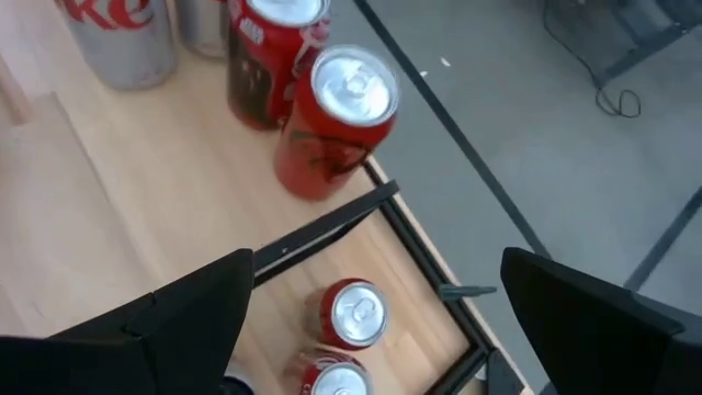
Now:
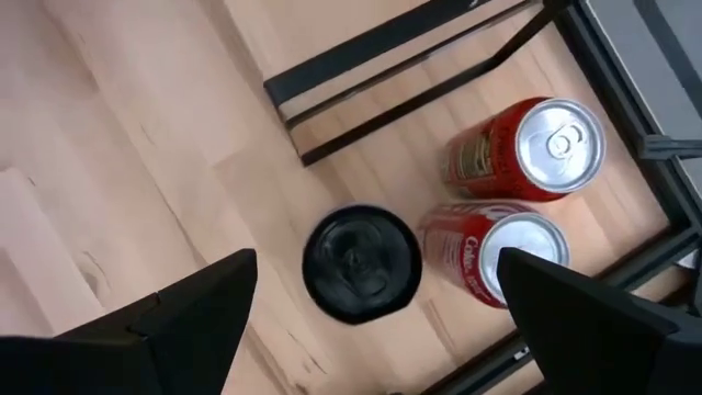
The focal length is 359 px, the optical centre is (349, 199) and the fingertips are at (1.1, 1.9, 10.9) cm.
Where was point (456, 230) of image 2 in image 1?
[300, 377]
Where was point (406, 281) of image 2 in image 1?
out of view
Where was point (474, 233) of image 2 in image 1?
[308, 380]
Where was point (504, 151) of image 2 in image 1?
[326, 317]
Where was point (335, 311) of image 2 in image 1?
out of view
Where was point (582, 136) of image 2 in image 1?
[375, 305]
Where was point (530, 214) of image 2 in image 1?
[346, 363]
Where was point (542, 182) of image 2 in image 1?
[351, 338]
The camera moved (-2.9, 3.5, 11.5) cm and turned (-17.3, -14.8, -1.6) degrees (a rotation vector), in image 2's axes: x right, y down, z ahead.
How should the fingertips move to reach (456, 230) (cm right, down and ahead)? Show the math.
Same point in image 1: (300, 377)
Lens distortion: small
Without the rotation = (300, 377) rotated by (17.3, 14.8, 1.6) degrees = (391, 256)
Disparity in x = 391 - 456 = -65 px
Pixels from centre = 391 - 349 = 42 px
Depth = (focal length * move right - pixels from centre * move ahead) / disparity = (359 * (-2.9) - 42 * 11.5) / (-65) = (-1041.1 - 483) / (-65) = -1524.1 / (-65) = 23.4 cm
Right of the camera = (x - centre x) * depth / focal length = (456 - 349) * 23.4 / 359 = 7.0 cm
Down from the camera = (y - centre y) * depth / focal length = (230 - 199) * 23.4 / 359 = 2.0 cm
Offset = (right, down, depth) - fingertips = (7.0, 2.0, 23.4) - (1.1, 1.9, 10.9) = (5.9, 0.1, 12.5) cm
Would the fingertips close on that exact spot? no
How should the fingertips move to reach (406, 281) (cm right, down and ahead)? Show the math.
Same point in image 1: out of view, so can't triangulate
Depth: about 16.4 cm
Right of the camera = (x - centre x) * depth / focal length = (406 - 349) * 16.4 / 359 = 2.6 cm
Down from the camera = (y - centre y) * depth / focal length = (281 - 199) * 16.4 / 359 = 3.7 cm
Offset = (right, down, depth) - fingertips = (2.6, 3.7, 16.4) - (1.1, 1.9, 10.9) = (1.5, 1.8, 5.5) cm
Would the fingertips close on that exact spot? no
